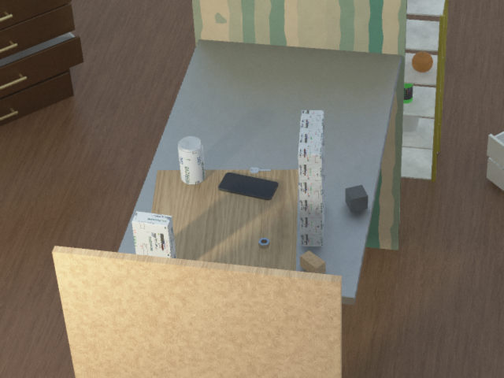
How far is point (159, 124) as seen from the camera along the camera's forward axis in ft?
17.433

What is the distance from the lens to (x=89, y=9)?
5921mm

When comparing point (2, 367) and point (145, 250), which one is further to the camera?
point (2, 367)

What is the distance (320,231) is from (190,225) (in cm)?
35.1

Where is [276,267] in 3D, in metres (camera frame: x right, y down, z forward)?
(0.062, 0.197, 3.558)

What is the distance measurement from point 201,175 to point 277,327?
30.23 inches

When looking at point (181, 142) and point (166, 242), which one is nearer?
point (166, 242)

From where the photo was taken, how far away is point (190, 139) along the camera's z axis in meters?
3.764

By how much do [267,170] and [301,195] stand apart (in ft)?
1.166

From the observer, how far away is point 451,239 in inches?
188.03

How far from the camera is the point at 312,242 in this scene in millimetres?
3600

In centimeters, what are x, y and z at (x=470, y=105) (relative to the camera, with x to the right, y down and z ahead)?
(82.2, -31.6, 532.4)

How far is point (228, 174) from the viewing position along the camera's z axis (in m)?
3.826

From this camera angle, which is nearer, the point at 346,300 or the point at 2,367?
the point at 346,300

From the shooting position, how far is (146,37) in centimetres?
575.1

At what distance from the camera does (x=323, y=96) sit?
4.084m

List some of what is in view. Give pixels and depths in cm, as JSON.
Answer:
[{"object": "phone", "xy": [248, 186], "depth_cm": 378.6}, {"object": "can", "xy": [191, 160], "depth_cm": 375.0}]

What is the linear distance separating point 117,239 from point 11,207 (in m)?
0.429
